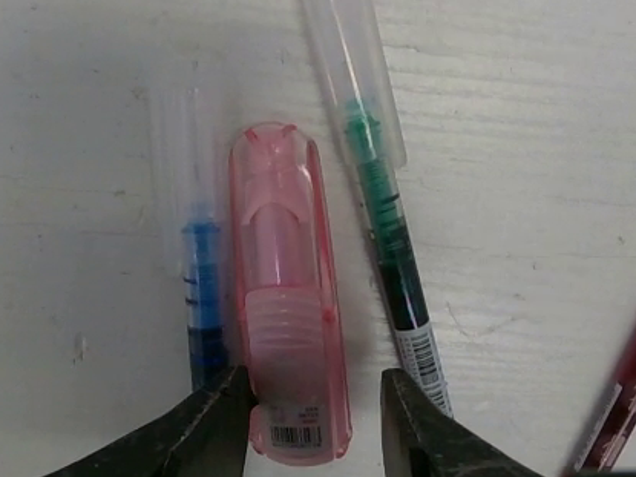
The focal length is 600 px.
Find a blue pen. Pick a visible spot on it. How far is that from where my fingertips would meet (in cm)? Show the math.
Where the fingertips would meet: at (313, 380), depth ≈ 14.9 cm
Blue pen: at (187, 106), depth ≈ 13.8 cm
Forward = object depth - fingertip depth = 13.8 - 14.9 = -1.1 cm
Right of the fingertips ≈ -2.8 cm
Down from the fingertips ≈ -6.4 cm
Total distance = √(forward² + right² + down²) = √((-1.1)² + (-2.8)² + (-6.4)²) = 7.1 cm
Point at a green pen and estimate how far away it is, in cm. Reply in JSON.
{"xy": [340, 19], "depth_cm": 13.6}
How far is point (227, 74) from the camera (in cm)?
13.6
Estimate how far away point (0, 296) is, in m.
0.146
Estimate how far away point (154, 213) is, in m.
0.144
